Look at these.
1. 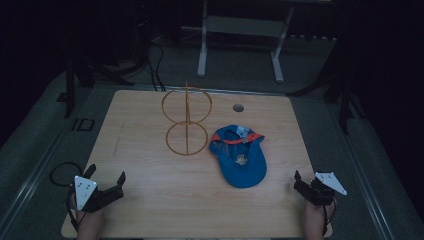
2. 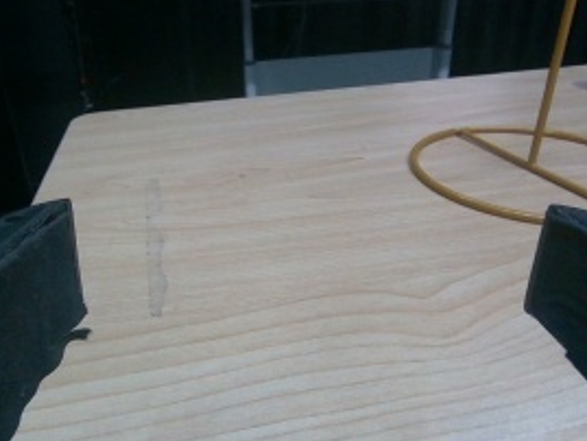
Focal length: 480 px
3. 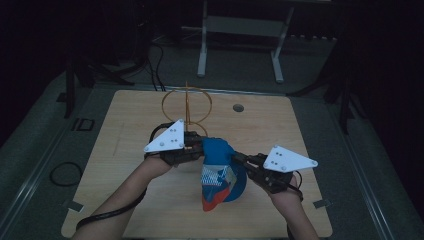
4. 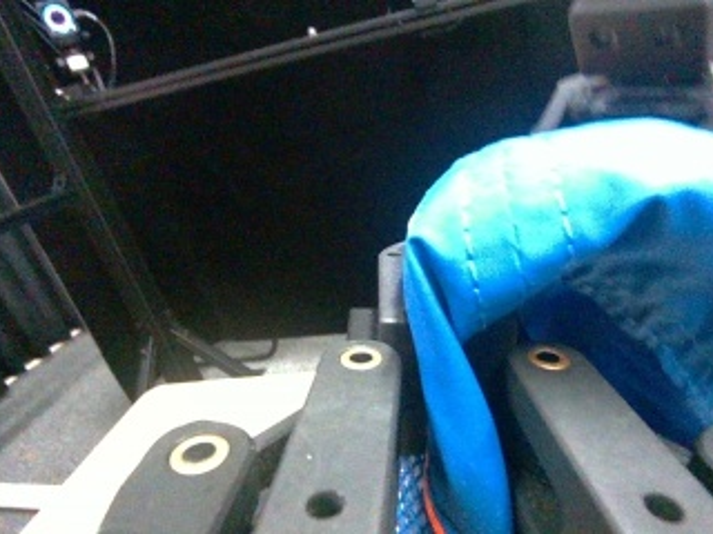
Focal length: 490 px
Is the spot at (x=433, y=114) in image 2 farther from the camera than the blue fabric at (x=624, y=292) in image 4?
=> Yes
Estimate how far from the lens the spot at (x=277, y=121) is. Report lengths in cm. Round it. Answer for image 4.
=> 123
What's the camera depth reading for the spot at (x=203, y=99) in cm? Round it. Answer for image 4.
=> 124
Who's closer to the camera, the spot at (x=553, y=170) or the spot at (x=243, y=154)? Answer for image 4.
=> spot at (x=553, y=170)
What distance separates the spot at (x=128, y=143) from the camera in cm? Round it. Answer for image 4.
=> 133
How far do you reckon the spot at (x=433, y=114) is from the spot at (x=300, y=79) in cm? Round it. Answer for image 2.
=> 142
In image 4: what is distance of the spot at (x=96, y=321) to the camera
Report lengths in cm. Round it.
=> 145
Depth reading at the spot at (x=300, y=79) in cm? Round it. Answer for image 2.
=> 181
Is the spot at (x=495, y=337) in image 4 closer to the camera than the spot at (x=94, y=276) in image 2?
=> Yes
